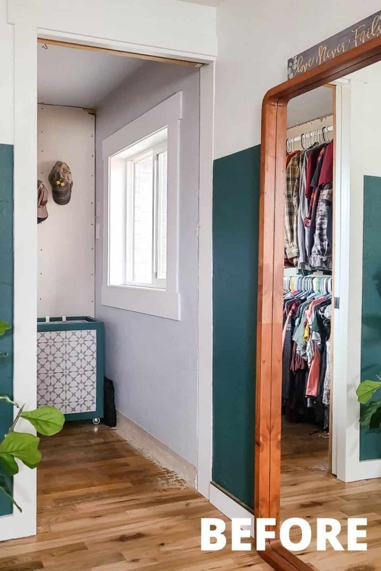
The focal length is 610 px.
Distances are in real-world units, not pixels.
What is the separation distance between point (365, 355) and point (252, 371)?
739mm

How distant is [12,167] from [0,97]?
28 centimetres

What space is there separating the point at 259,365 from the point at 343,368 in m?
0.47

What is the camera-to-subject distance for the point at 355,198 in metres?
1.94

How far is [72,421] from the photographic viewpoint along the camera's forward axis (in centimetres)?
447

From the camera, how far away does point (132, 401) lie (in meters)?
4.04

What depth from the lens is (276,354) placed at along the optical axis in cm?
238

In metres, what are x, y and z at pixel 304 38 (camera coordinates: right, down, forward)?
(0.42, -0.90, 2.21)

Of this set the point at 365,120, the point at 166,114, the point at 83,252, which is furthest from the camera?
the point at 83,252

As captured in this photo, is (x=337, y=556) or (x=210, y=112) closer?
(x=337, y=556)

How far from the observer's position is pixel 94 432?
4.21 m

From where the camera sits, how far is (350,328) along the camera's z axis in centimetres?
197

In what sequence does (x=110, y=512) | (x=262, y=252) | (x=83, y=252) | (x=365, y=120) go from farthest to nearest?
(x=83, y=252) → (x=110, y=512) → (x=262, y=252) → (x=365, y=120)

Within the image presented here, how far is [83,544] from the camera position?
8.16 ft

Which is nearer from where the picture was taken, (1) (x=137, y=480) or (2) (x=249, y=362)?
(2) (x=249, y=362)

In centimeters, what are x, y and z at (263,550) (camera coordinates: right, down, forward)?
(28, 103, 237)

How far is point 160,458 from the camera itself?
3.54 m

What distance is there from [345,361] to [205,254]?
1168 millimetres

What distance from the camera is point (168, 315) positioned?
3.42m

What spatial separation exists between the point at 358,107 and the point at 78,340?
286cm

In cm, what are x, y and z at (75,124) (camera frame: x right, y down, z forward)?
(-90, -126, 475)

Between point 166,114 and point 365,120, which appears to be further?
point 166,114

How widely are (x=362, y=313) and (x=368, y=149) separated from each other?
0.51 meters
